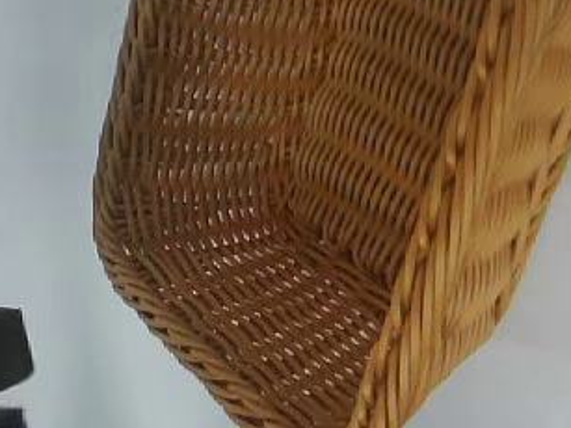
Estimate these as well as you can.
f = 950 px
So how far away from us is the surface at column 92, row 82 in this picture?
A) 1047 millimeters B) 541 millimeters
B
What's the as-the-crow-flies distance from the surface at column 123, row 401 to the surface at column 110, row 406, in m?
0.014 meters.
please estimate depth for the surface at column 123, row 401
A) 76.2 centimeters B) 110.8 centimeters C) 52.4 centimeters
C
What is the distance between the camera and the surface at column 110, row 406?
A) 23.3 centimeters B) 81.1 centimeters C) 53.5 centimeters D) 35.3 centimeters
C
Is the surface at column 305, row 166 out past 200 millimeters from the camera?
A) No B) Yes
B
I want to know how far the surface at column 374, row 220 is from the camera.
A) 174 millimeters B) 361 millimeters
B
